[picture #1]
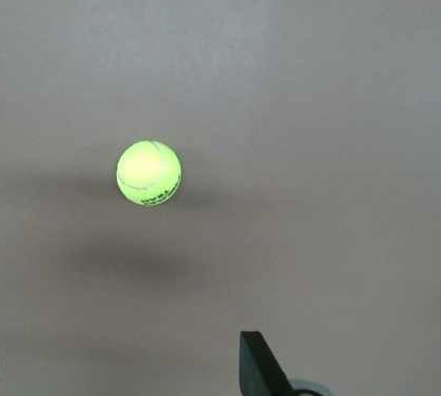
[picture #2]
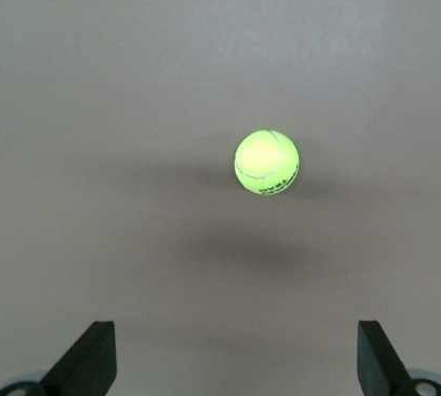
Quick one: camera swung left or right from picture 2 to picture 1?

right

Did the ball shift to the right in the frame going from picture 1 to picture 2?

yes

